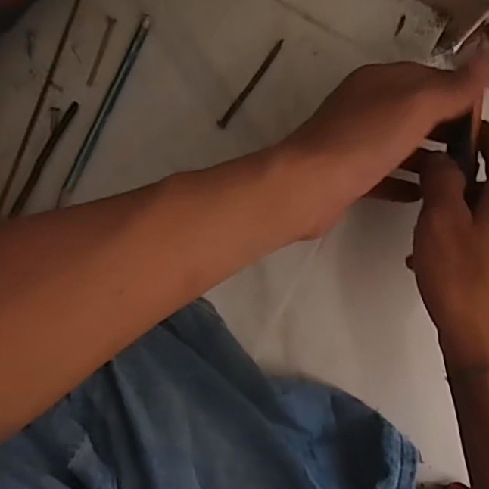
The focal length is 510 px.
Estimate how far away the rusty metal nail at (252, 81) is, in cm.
37.2
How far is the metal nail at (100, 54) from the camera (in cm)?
37.5
